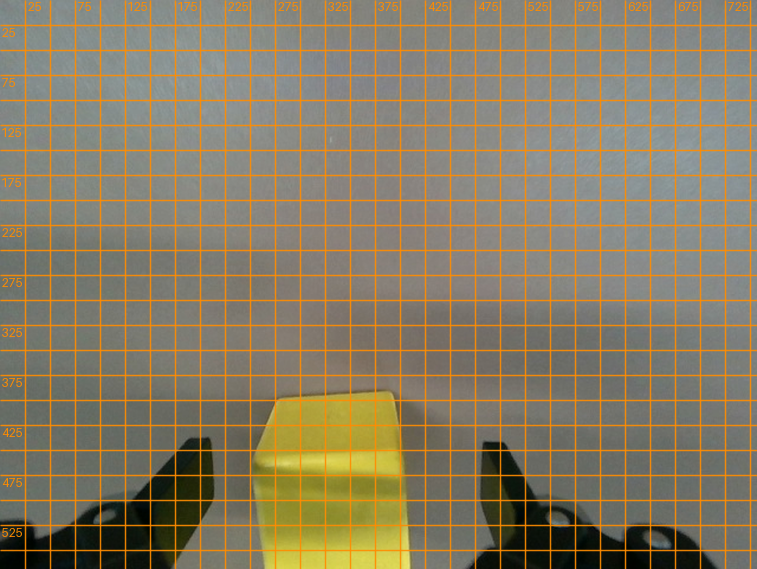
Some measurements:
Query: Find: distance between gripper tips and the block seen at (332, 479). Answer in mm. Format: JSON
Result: {"estimate_mm": 18}
